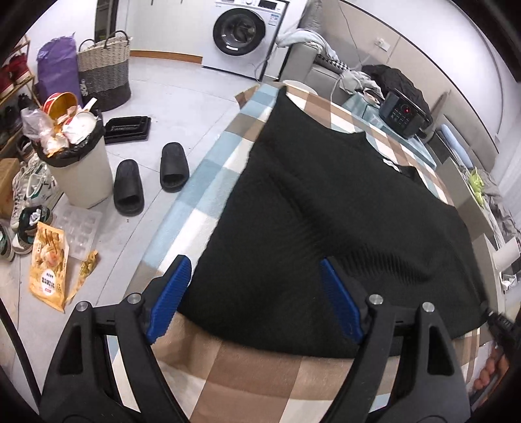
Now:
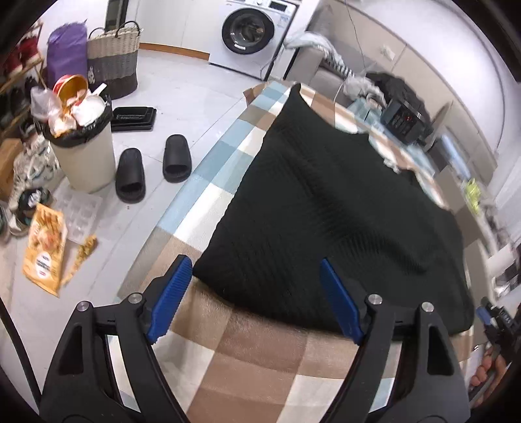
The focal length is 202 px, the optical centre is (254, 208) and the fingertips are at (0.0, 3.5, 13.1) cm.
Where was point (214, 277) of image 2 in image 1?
[199, 313]
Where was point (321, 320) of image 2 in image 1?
[314, 347]
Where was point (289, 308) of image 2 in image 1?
[280, 337]
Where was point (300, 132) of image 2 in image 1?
[290, 141]
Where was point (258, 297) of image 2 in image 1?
[245, 331]
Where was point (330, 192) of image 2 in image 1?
[323, 208]
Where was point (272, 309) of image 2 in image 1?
[262, 340]
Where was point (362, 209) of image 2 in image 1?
[359, 221]
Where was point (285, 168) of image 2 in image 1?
[271, 186]
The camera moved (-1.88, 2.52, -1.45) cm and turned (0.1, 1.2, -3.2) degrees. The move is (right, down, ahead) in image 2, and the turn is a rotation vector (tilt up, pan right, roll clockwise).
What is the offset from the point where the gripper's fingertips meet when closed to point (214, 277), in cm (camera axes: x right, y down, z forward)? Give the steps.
In image 1: (199, 313)
Lens distortion: too large to triangulate
Depth: about 14.9 cm
Right of the camera: about -3.1 cm
Down from the camera: about 5.4 cm
Offset = (right, down, depth) - fingertips = (-3.1, 5.4, 14.9) - (0.0, 3.5, 13.1) = (-3.1, 1.9, 1.8) cm
Between the fingers? no
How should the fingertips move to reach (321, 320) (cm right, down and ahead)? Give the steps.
In image 1: (314, 347)
Lens distortion: too large to triangulate
Depth: about 15.2 cm
Right of the camera: about 5.9 cm
Down from the camera: about 10.0 cm
Offset = (right, down, depth) - fingertips = (5.9, 10.0, 15.2) - (0.0, 3.5, 13.1) = (5.9, 6.5, 2.1) cm
Between the fingers? no
